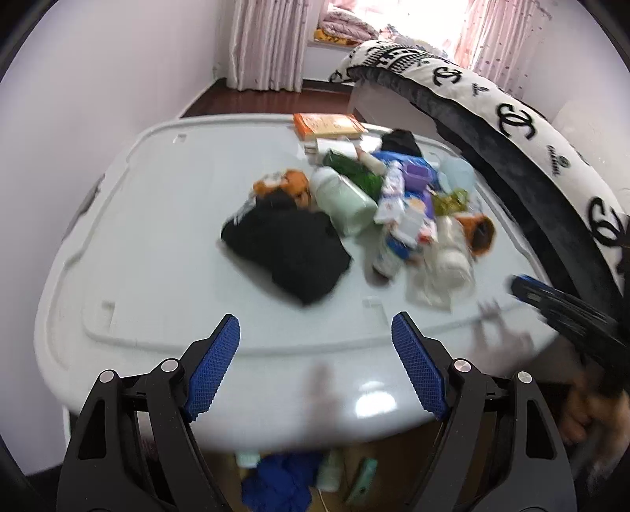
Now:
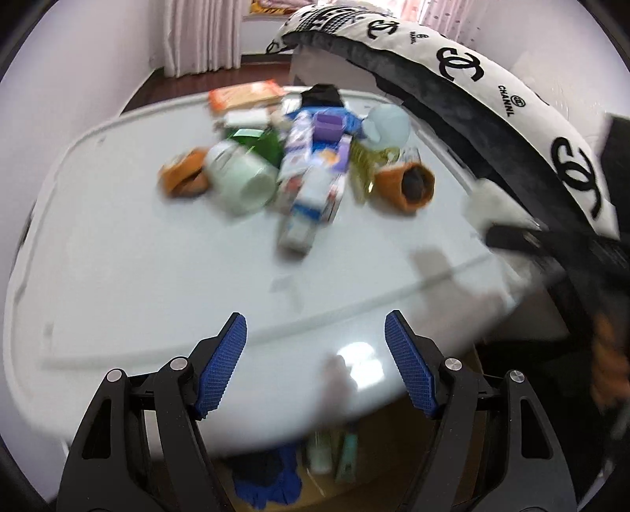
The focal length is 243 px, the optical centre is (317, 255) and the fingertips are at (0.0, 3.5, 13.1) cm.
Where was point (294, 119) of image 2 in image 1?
[386, 163]
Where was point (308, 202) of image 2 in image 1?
[402, 238]
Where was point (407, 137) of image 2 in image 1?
[471, 190]
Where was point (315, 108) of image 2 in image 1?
[398, 154]
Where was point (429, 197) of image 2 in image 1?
[487, 248]
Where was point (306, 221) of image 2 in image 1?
[396, 253]
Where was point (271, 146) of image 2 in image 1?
[368, 182]
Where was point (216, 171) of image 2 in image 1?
[322, 195]
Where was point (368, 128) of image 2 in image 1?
[443, 180]
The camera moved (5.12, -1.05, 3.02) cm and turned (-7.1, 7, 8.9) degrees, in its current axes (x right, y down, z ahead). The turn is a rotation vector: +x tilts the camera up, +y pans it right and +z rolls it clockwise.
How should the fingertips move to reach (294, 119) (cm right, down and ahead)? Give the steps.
Same point in image 1: (386, 163)
Lens distortion: too large to triangulate
Estimated depth ≈ 24.4 cm
Right of the camera ≈ -2.6 cm
Down from the camera ≈ -15.4 cm
Offset = (right, down, depth) - fingertips = (-2.6, -15.4, 24.4) - (0.0, 3.5, 13.1) = (-2.6, -18.9, 11.3) cm
Would closing now pinch that exact spot? no
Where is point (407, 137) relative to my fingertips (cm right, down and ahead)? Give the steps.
Same point in image 1: (471, 190)
Lens distortion: too large to triangulate
Estimated depth ≈ 27.5 cm
Right of the camera ≈ 11.7 cm
Down from the camera ≈ -15.4 cm
Offset = (right, down, depth) - fingertips = (11.7, -15.4, 27.5) - (0.0, 3.5, 13.1) = (11.7, -18.9, 14.4) cm
Would closing now pinch that exact spot? no
